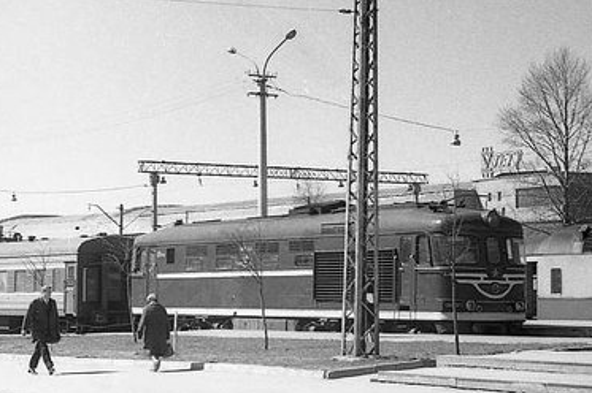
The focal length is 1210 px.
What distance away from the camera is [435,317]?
2913 centimetres

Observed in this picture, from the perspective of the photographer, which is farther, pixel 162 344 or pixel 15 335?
pixel 15 335

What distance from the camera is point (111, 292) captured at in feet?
132

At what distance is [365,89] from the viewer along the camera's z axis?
2107 cm

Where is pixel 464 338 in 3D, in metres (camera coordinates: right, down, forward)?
(3.88, 3.27, 27.94)

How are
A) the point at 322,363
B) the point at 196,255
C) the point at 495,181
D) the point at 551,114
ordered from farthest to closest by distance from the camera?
the point at 495,181
the point at 551,114
the point at 196,255
the point at 322,363

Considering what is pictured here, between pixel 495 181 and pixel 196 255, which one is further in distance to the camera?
pixel 495 181

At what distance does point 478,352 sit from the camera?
2203cm

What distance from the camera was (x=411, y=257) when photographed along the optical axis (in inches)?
1175

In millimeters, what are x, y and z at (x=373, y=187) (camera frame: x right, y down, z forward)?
(1345, -151, 20971)

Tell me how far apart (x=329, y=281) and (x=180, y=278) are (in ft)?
22.1

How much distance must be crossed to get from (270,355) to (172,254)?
46.6ft

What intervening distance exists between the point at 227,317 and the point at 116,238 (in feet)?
25.0

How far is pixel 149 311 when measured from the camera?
889 inches

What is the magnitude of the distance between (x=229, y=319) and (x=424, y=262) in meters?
7.93

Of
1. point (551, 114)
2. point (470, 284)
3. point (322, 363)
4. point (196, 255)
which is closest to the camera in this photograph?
point (322, 363)

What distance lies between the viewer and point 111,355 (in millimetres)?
25675

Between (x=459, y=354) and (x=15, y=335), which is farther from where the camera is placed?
(x=15, y=335)

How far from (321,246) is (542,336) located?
6253 millimetres

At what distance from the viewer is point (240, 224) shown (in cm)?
3456

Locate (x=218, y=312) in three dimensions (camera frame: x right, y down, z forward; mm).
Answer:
(-2245, 3368, 35007)

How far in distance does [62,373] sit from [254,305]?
38.5 ft

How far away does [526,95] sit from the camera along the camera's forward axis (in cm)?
5807
